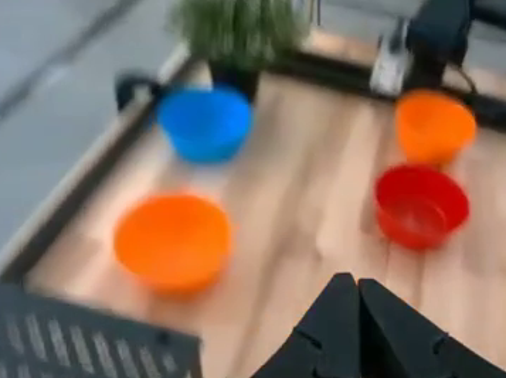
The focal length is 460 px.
A grasp on the central red bowl at pixel x=421, y=198 requires a jaw opening of about eleven centimetres.
A grasp on the orange mini bowl at pixel x=172, y=232 requires a jaw opening of about eleven centimetres.
Looking through the camera, the central red bowl at pixel x=421, y=198 is about sixty-one centimetres away.
